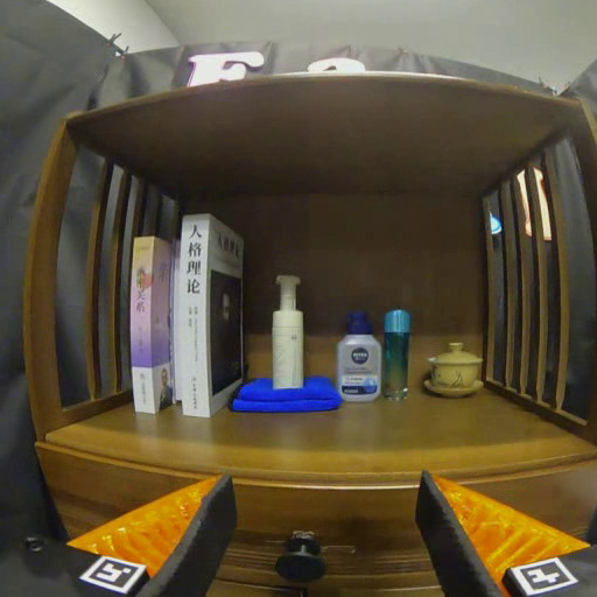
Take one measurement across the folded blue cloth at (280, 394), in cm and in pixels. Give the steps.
Physical span ≈ 12.6 cm
Endpoints: (235, 397), (338, 392)
Apparent span = √((338 − 235)² + (397 − 392)²) = 103 px
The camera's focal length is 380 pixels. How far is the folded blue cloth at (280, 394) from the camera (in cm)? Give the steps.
Distance = focal length × physical span / apparent span = 380 × 12.6 / 103 = 46.5 cm
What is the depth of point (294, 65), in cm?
115.1
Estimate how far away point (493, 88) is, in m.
0.269
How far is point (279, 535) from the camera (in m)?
0.262
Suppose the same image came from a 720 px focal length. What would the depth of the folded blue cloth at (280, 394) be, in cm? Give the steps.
Distance = focal length × physical span / apparent span = 720 × 12.6 / 103 = 88.1 cm
